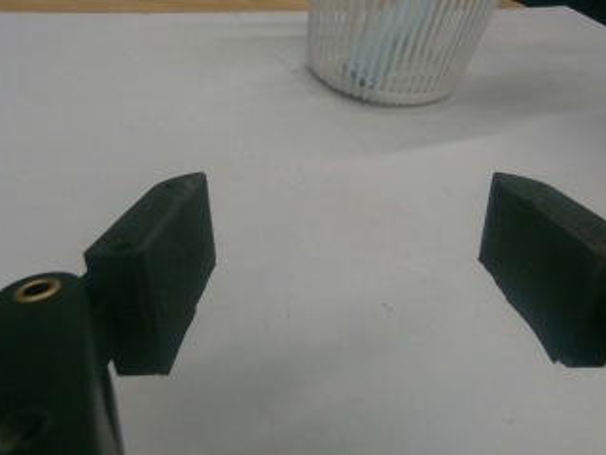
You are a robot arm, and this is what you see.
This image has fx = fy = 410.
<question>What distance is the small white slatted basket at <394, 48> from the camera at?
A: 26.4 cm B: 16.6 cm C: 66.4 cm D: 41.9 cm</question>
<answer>A</answer>
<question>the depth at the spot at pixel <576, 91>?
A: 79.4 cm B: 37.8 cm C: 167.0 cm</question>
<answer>B</answer>
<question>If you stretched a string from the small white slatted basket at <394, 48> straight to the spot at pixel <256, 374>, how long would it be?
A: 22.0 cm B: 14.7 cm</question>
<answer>A</answer>
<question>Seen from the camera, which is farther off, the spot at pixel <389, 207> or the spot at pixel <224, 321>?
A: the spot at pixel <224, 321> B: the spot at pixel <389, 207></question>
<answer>B</answer>
